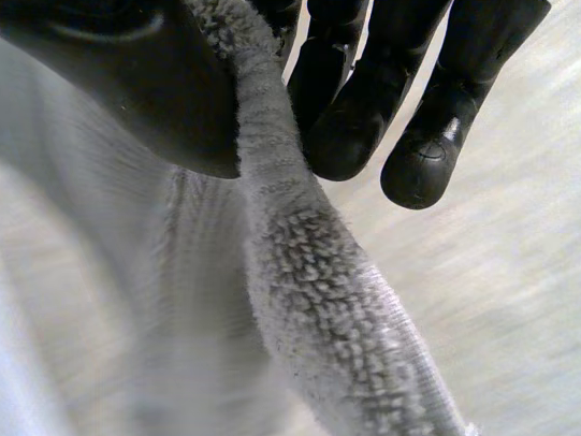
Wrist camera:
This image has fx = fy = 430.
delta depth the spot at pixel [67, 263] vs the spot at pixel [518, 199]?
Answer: 0.107 metres.
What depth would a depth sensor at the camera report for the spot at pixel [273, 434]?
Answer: 0.544 metres.
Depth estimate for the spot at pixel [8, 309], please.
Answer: 0.643 metres.
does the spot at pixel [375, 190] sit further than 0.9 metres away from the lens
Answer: Nope.
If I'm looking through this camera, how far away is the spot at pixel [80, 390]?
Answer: 0.611 metres.
